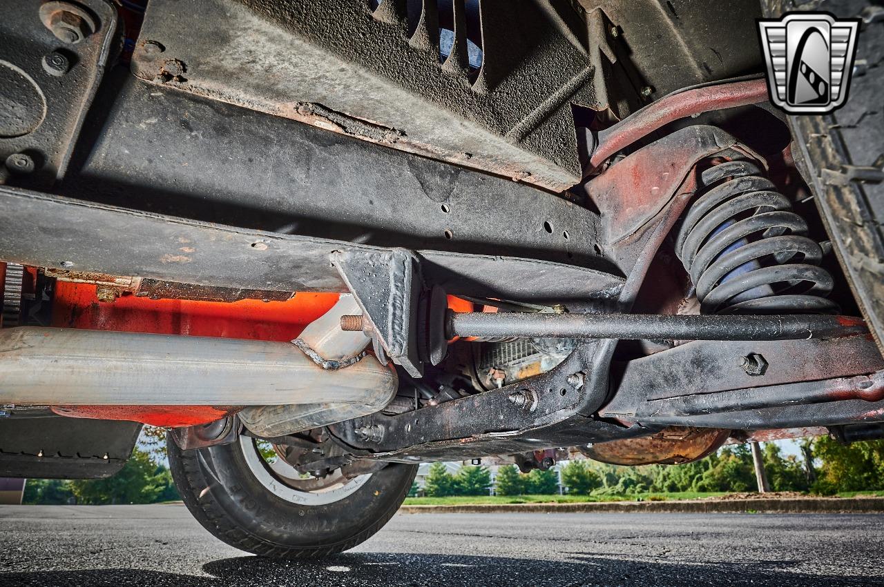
Q: checking depth order, the coil spring @ x=750, y=247 or the chrome wheel rim @ x=293, y=480 nearer the camera?
A: In the comparison between the coil spring @ x=750, y=247 and the chrome wheel rim @ x=293, y=480, the closer to the camera is the coil spring.
